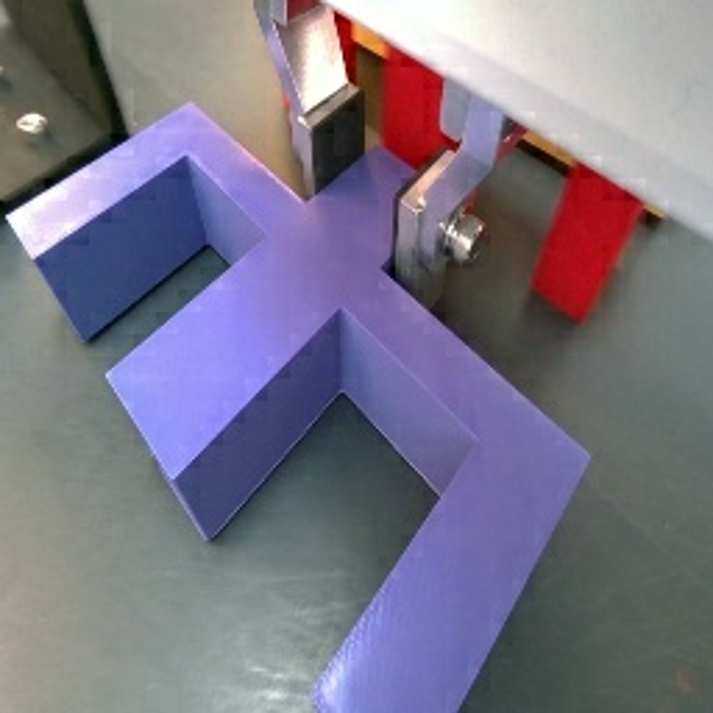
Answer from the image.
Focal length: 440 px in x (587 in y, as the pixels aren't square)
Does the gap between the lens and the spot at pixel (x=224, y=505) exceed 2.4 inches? Yes.
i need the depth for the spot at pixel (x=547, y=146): 7.4 inches.
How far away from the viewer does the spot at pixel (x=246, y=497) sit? 4.8 inches.
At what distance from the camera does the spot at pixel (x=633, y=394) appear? 5.4 inches.
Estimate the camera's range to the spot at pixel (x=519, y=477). 3.9 inches.
